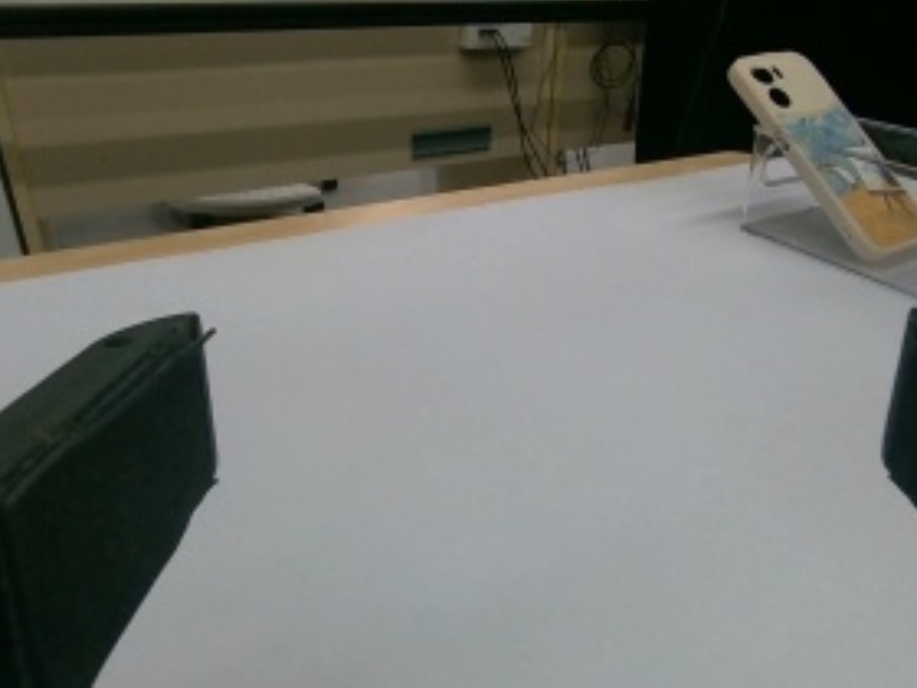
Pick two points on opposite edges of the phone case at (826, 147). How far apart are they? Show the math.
Actual size ≈ 16.8 cm
Edges: (758, 54), (903, 252)
Apparent size = √((903 - 758)² + (252 - 54)²) = 245 px
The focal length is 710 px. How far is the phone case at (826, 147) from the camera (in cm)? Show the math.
Depth = focal length · actual size / apparent size = 710 · 16.8 / 245 = 48.7 cm
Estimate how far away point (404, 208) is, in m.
0.594
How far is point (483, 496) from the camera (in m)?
0.252
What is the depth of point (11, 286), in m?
0.396
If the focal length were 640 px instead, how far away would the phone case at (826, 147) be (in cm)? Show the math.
Depth = focal length · actual size / apparent size = 640 · 16.8 / 245 = 43.9 cm
